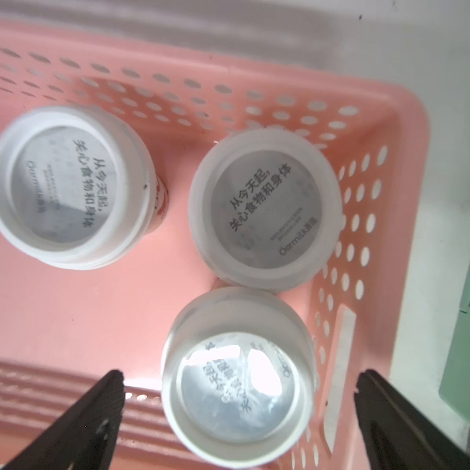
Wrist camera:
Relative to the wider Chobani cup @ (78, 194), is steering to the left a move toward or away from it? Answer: toward
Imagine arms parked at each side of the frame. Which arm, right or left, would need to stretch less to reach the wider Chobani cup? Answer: left
